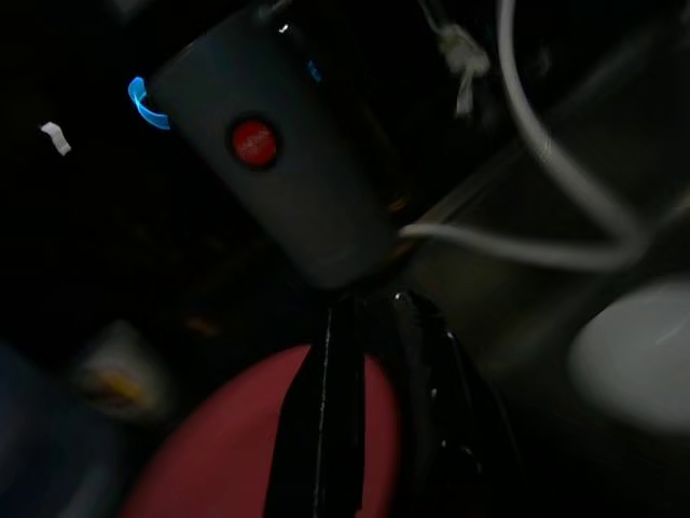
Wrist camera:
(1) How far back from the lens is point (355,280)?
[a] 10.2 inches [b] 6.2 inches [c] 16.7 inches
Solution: [c]
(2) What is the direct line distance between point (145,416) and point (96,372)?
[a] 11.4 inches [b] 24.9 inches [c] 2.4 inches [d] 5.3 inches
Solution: [c]
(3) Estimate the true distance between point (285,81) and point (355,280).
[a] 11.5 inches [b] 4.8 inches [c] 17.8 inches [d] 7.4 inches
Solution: [d]
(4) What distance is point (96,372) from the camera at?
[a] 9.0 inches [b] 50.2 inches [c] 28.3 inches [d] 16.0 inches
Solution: [d]
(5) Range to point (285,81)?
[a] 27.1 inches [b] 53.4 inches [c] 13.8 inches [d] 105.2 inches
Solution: [c]
